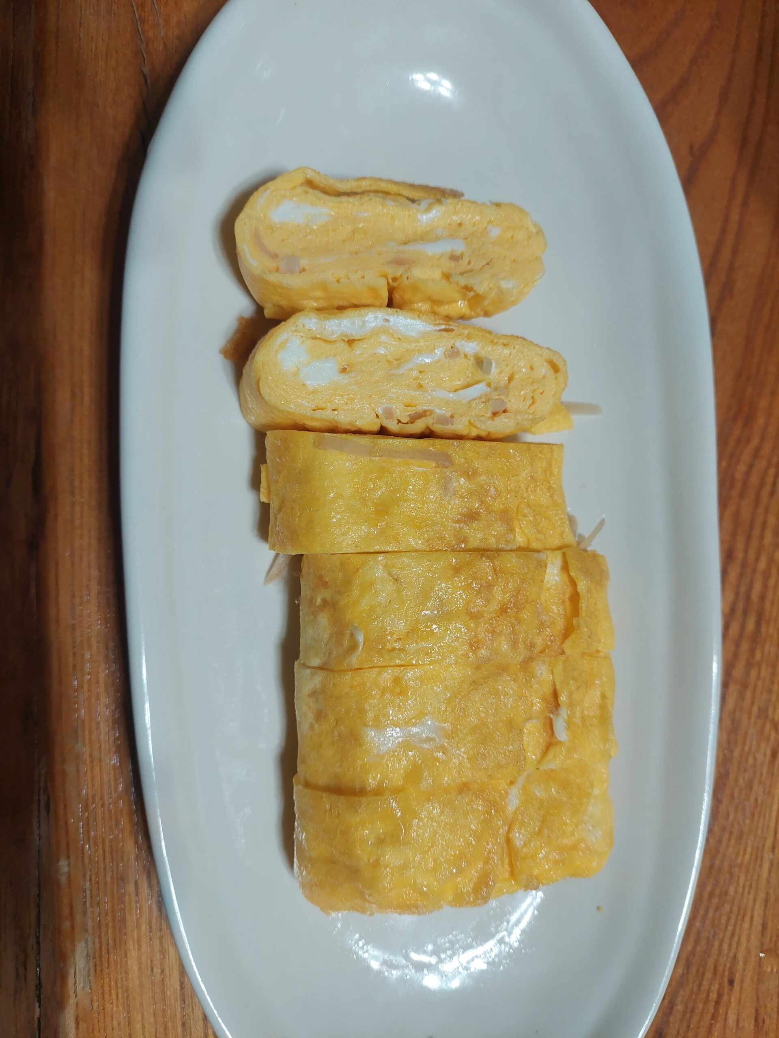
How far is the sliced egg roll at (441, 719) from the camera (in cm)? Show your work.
Endpoints: (298, 729), (552, 727)
Actual size ≈ 7.4 cm
Size in pixels = √((552 − 298)² + (729 − 727)²) = 254 px
Focal length ≈ 720 px
Distance from the camera = focal length × actual size / size in pixels = 720 × 7.4 / 254 = 21.0 cm
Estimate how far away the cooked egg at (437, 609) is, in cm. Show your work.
Endpoints: (299, 613), (607, 603)
Actual size ≈ 8.9 cm
Size in pixels = √((607 − 299)² + (613 − 603)²) = 308 px
Distance from the camera = focal length × actual size / size in pixels = 720 × 8.9 / 308 = 20.8 cm
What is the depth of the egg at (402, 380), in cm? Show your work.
Endpoints: (245, 365), (567, 380)
Actual size ≈ 9.3 cm
Size in pixels = √((567 − 245)² + (380 − 365)²) = 322 px
Distance from the camera = focal length × actual size / size in pixels = 720 × 9.3 / 322 = 20.8 cm
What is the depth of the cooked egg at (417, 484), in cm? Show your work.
Endpoints: (265, 496), (564, 496)
Actual size ≈ 8.6 cm
Size in pixels = 564 − 265 = 299 px
Distance from the camera = focal length × actual size / size in pixels = 720 × 8.6 / 299 = 20.7 cm
